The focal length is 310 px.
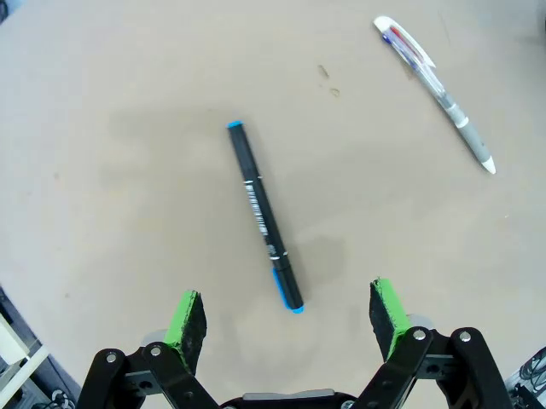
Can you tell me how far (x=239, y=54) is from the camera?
0.169 m

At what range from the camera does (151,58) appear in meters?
0.165

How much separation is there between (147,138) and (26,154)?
100 millimetres

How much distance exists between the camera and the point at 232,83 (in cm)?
17.3

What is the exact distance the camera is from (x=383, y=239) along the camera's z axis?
0.675 ft

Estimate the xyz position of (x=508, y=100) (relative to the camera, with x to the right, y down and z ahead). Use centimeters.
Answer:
(19.0, -8.7, 18.6)

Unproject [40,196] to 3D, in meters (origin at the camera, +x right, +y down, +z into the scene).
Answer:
(-0.167, -0.009, 0.179)

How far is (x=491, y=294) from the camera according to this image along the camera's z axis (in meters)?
0.231

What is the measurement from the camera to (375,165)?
0.630ft

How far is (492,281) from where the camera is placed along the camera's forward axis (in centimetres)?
22.7

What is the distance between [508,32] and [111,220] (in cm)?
34.3

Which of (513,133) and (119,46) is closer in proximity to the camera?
(119,46)

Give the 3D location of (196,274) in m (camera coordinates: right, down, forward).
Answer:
(-0.051, 0.045, 0.202)

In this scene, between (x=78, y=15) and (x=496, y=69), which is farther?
(x=496, y=69)

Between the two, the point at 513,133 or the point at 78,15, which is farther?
the point at 513,133

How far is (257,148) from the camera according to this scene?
7.25 inches

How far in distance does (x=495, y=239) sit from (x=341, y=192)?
15.2cm

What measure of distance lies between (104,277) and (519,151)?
0.344 metres

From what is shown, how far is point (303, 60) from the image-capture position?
173 millimetres

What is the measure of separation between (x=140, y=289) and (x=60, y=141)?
11.8 cm

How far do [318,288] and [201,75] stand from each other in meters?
0.161
